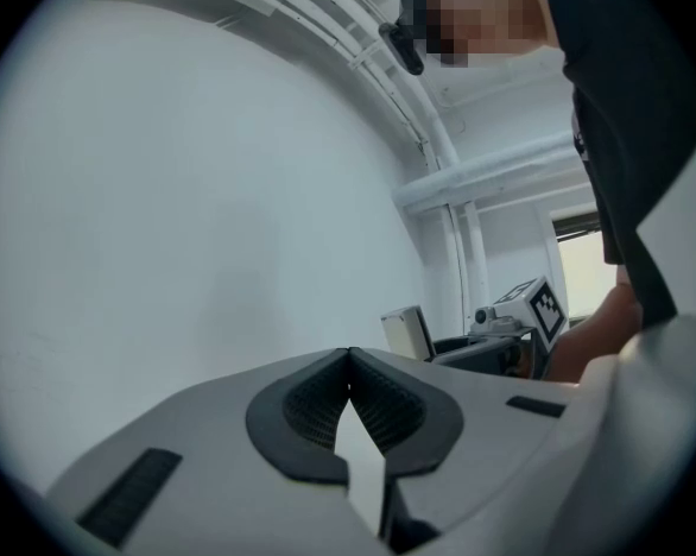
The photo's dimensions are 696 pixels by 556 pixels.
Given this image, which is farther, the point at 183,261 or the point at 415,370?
the point at 183,261

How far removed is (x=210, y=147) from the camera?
41.9cm

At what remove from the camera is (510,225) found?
1.15m

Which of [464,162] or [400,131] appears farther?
[400,131]

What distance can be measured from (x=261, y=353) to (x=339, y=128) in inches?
50.23

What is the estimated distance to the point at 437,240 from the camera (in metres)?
1.58

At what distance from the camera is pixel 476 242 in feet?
3.76

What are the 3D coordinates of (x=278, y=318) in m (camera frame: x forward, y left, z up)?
(0.568, 0.230, -0.137)

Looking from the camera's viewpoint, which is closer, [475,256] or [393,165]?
[475,256]

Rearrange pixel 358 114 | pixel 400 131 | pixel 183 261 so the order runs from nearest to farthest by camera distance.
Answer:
1. pixel 183 261
2. pixel 358 114
3. pixel 400 131

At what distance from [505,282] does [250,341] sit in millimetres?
1680

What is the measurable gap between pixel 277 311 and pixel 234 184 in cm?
44.5

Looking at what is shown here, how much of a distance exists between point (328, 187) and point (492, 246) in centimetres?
138.4

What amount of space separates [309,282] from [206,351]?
411mm

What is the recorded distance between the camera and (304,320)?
64.1 cm

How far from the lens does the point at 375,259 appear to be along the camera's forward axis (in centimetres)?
102.5

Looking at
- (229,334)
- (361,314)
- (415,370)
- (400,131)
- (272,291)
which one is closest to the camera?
(415,370)

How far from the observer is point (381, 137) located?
4.474 ft

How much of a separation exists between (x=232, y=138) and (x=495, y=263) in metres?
1.83

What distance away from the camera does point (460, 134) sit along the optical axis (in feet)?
4.06

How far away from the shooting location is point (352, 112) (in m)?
1.08

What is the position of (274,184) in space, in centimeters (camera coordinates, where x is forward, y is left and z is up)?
(60.2, 27.8, 35.1)

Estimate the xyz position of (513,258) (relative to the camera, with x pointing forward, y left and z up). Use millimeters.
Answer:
(1123, -1326, 142)
